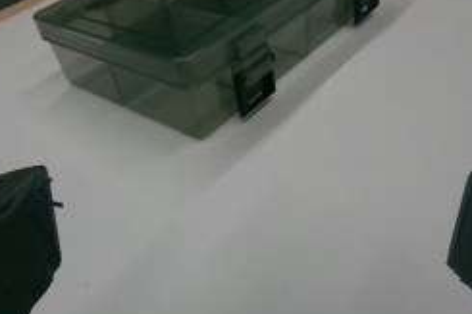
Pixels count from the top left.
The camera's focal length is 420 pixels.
The distance between the lens and the grey organizer box at 164,47 is 195 millimeters.
The longest side of the latch at 253,56 is approximately 39 millimeters.
From the lens, the latch at 253,56 is about 204 millimeters away.
